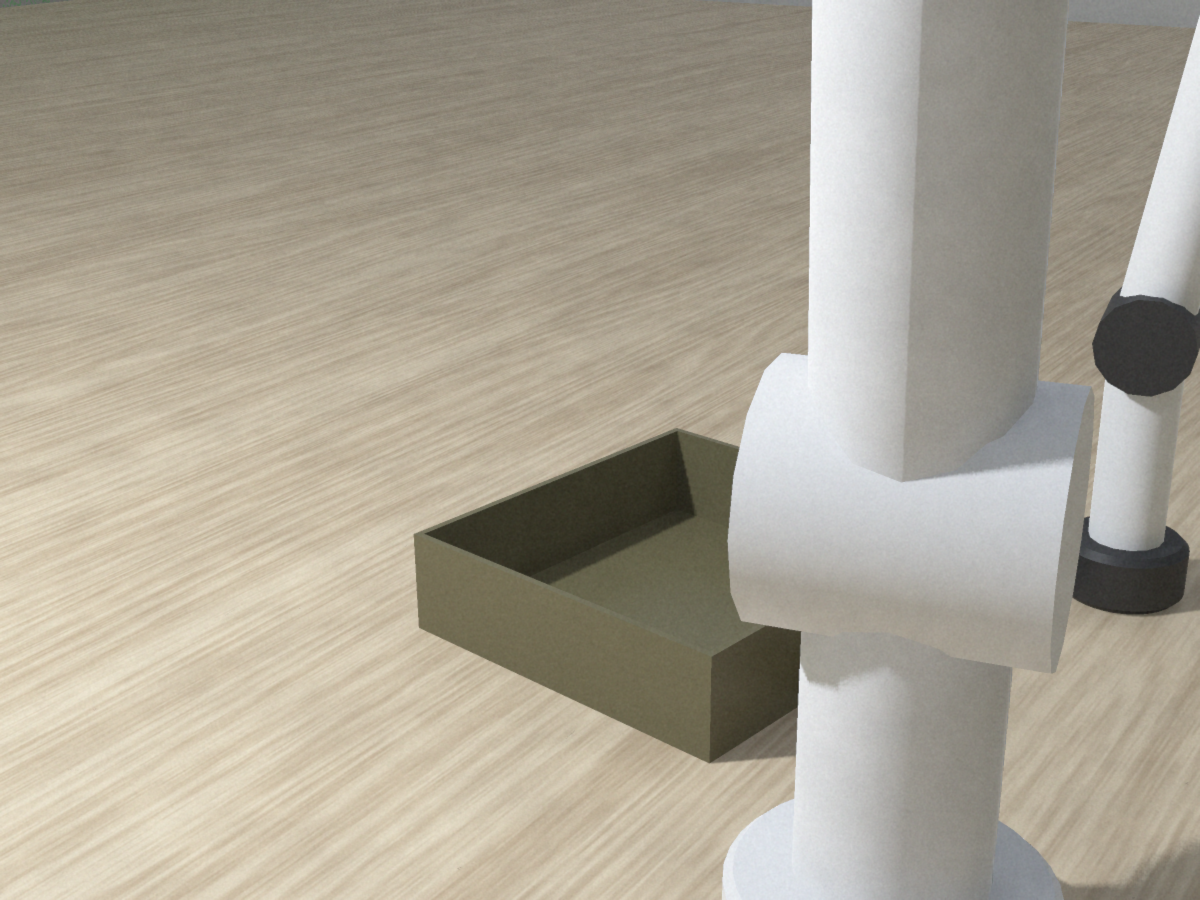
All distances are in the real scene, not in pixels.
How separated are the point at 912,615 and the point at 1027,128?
16.5cm

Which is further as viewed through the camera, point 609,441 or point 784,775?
point 609,441

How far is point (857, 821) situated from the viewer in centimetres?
58.4

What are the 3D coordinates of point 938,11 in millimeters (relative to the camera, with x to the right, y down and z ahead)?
(97, -126, 458)

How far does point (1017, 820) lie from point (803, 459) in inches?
10.83

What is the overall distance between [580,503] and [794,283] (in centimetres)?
67.3

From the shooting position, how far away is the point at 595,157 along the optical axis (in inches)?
87.22

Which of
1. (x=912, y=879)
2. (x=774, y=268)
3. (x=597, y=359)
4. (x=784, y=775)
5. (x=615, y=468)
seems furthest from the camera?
(x=774, y=268)

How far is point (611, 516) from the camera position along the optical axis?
100.4cm

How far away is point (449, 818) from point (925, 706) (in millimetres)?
262

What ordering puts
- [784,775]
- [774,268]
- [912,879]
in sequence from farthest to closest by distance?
[774,268]
[784,775]
[912,879]

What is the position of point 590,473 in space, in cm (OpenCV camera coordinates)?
(-0.6, 1.4, 97.9)

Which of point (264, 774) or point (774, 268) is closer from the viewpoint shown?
point (264, 774)

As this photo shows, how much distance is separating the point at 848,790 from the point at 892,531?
0.365 feet

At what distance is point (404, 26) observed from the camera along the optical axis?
12.323 feet

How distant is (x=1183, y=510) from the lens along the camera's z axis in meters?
1.051

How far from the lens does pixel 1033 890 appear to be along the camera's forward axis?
0.620 m

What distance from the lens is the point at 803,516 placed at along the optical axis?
1.766 feet

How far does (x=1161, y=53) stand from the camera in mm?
3183

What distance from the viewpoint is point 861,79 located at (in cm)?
47.7

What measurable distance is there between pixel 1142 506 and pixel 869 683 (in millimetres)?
402

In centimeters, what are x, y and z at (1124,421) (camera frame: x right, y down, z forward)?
(29.2, -1.6, 88.8)

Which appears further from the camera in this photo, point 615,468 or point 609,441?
point 609,441
